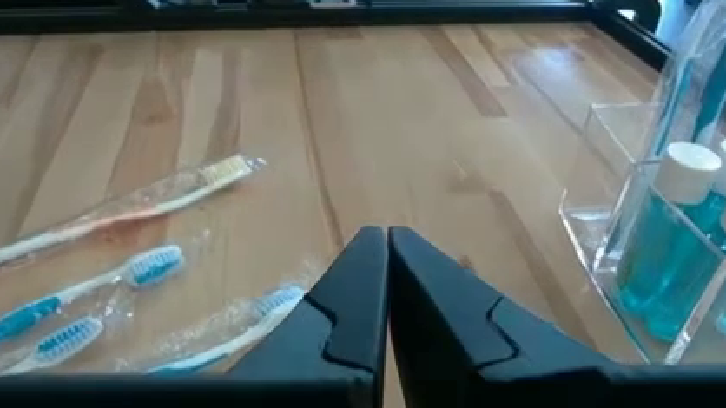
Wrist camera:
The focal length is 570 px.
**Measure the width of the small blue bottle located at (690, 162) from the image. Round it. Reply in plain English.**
The span of the small blue bottle located at (690, 162) from edge to edge is 3 cm.

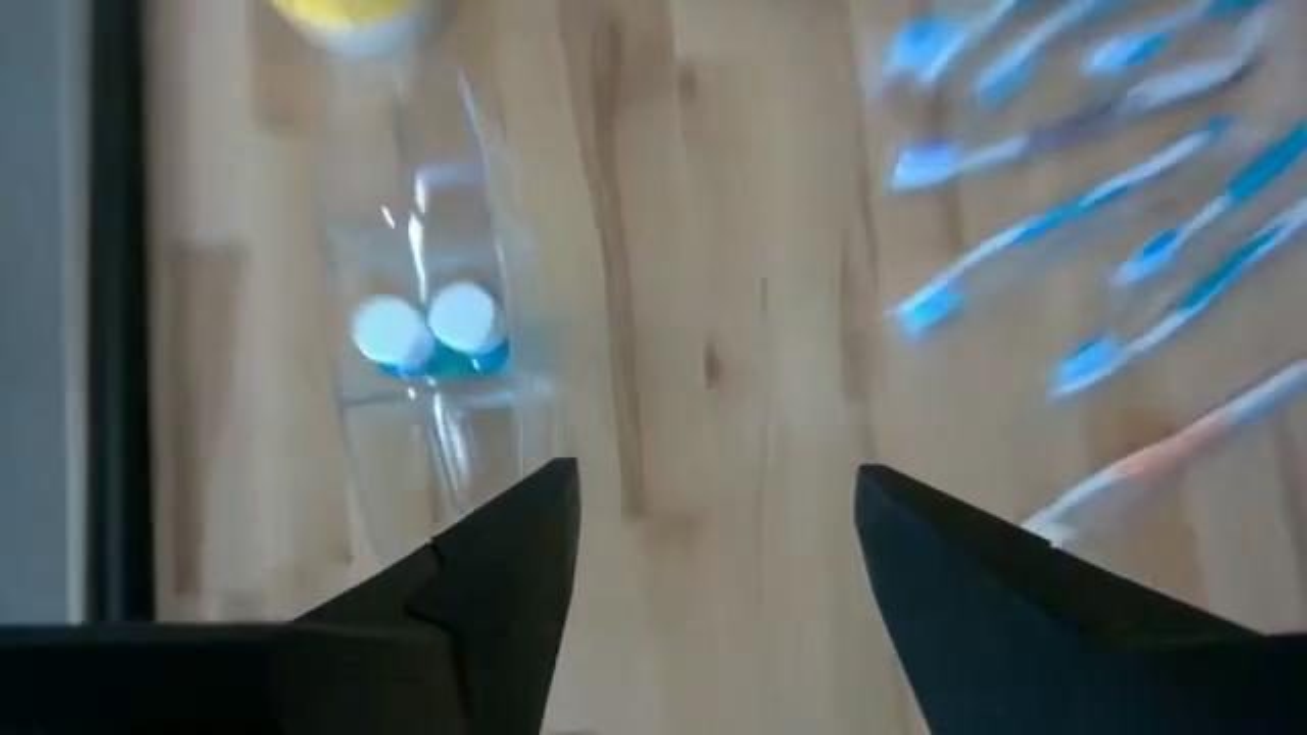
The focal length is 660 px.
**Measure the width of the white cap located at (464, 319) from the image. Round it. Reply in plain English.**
The span of the white cap located at (464, 319) from edge to edge is 3 cm.

